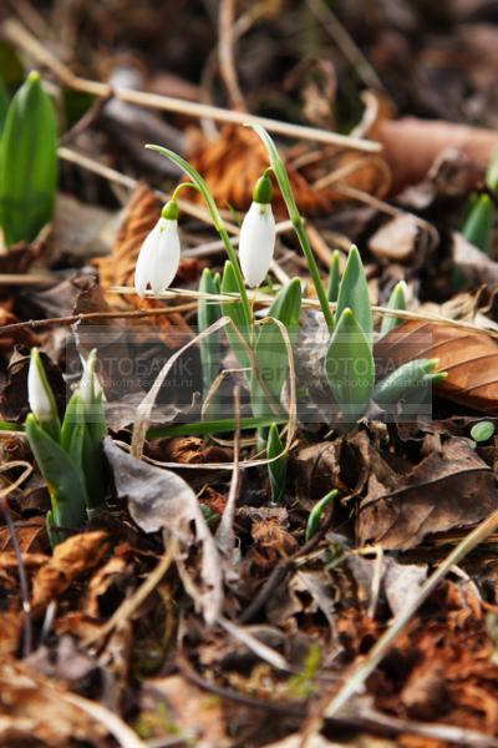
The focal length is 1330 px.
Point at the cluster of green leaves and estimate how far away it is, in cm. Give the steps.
Location: (70, 451)
Edges: (62, 539), (90, 354)
Span in the image = √((90 - 62)² + (539 - 354)²) = 187 px
Actual span ≈ 4.2 cm
Depth = focal length · actual span / span in the image = 1330 · 4.2 / 187 = 29.9 cm
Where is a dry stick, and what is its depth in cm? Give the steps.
Location: (233, 493)
Edges: (229, 565), (239, 387)
Span in the image = √((239 - 229)² + (565 - 387)²) = 178 px
Actual span ≈ 3.9 cm
Depth = focal length · actual span / span in the image = 1330 · 3.9 / 178 = 29.1 cm
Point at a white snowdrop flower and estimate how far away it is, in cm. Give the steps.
Location: (258, 234)
Edges: (252, 287), (265, 173)
Span in the image = √((265 - 252)² + (287 - 173)²) = 115 px
Actual span ≈ 2.5 cm
Depth = focal length · actual span / span in the image = 1330 · 2.5 / 115 = 28.9 cm
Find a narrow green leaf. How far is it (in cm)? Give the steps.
Location: (214, 426)
Edges: (147, 434), (288, 419)
Span in the image = √((288 - 147)² + (434 - 419)²) = 142 px
Actual span ≈ 3.4 cm
Depth = focal length · actual span / span in the image = 1330 · 3.4 / 142 = 31.8 cm
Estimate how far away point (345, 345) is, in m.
0.31
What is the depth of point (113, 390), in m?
0.34
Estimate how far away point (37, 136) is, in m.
0.39
